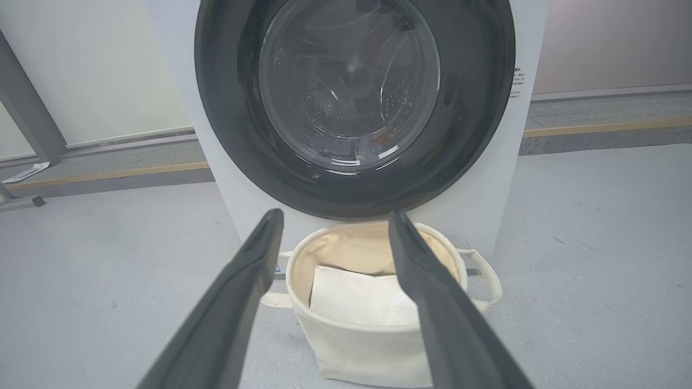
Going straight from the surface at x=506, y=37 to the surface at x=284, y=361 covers 69.5 centimeters.
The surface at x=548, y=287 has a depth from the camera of 61.3 centimeters.
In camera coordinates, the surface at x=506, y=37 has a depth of 34.9 centimeters.
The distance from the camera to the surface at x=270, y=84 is 46.3 centimeters.
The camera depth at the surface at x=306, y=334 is 45.6 centimeters.
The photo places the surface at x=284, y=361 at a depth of 55.8 centimeters.
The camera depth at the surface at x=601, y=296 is 57.7 centimeters.
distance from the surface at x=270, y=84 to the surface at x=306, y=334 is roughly 43.6 centimeters
